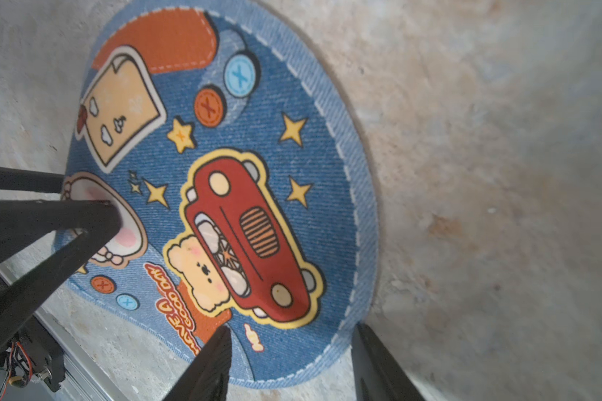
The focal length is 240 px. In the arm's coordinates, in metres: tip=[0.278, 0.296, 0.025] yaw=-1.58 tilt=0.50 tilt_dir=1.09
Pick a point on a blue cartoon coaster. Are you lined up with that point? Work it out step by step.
Blue cartoon coaster: pixel (216, 142)
Going straight down, the gripper lands at: (304, 315)
Offset right in the image ≈ -0.038 m
Offset up in the image ≈ 0.067 m
Image right, in the arm's axes = (cos(yaw), sin(yaw)) = (cos(-1.58), sin(-1.58)) = (-0.009, -1.000)
Image up, in the arm's axes = (-sin(yaw), cos(yaw)) = (1.000, -0.009)
Move = offset right × image right + offset up × image up = -0.038 × (-0.009, -1.000) + 0.067 × (1.000, -0.009) = (0.067, 0.037) m
New position = tip + move = (0.278, 0.296) + (0.067, 0.037) = (0.345, 0.333) m
Distance to move = √(0.067² + 0.037²) = 0.077 m
Lined up (within 0.02 m)? 0.077 ≥ 0.02, so no
